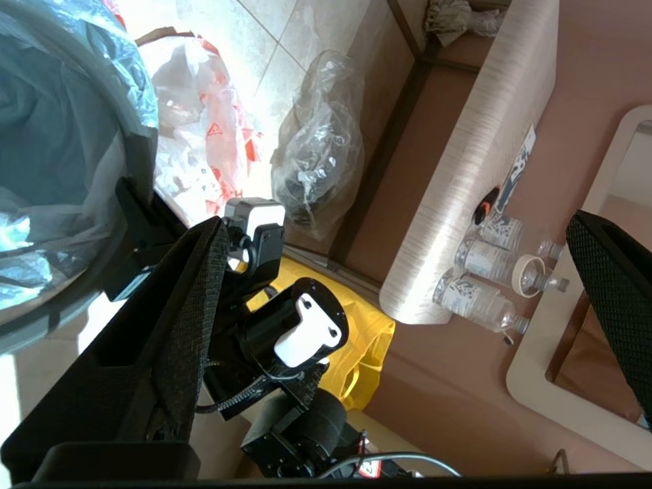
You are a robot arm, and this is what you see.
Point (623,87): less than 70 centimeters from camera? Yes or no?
no

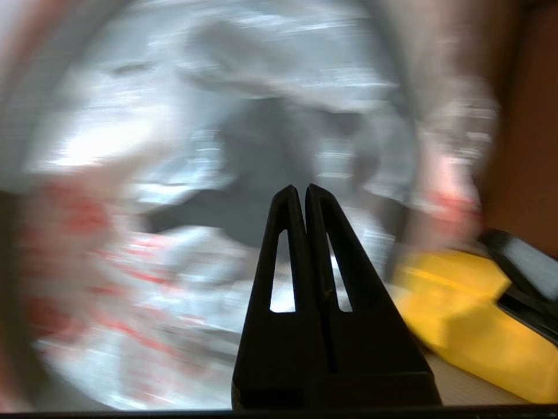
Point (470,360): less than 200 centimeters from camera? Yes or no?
yes

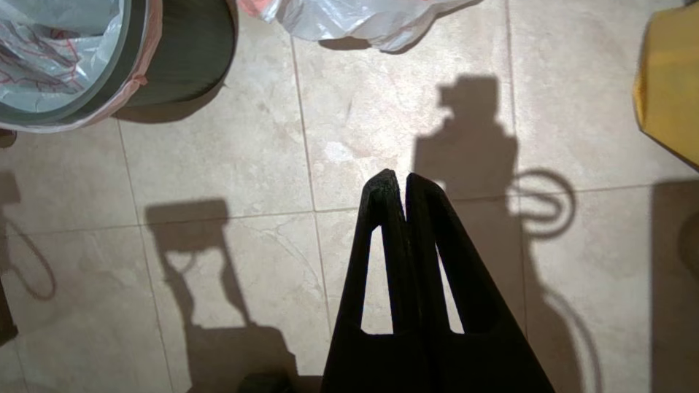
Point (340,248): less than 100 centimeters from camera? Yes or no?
yes

